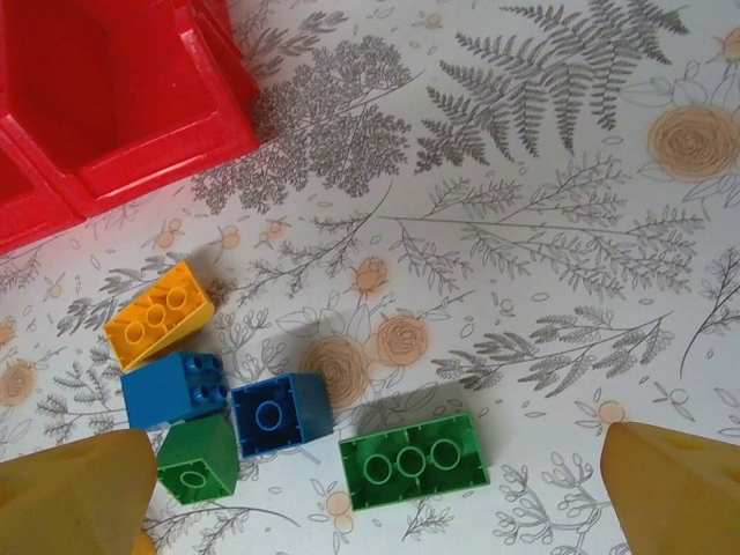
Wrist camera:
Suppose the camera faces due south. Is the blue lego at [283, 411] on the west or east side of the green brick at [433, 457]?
east
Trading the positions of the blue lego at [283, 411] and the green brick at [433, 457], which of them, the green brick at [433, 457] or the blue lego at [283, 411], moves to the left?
the green brick
